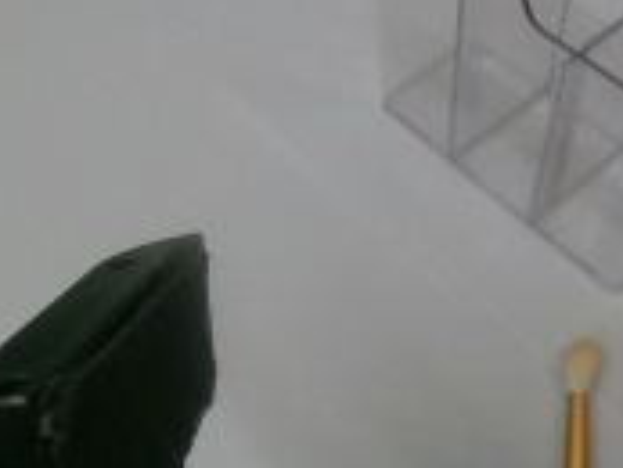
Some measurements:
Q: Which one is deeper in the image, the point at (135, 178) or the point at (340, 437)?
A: The point at (135, 178).
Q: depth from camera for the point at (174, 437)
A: About 8.6 cm.
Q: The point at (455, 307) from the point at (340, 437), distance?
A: About 5.9 cm.
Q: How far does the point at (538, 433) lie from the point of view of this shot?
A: About 23.5 cm.
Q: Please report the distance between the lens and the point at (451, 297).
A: About 26.6 cm.
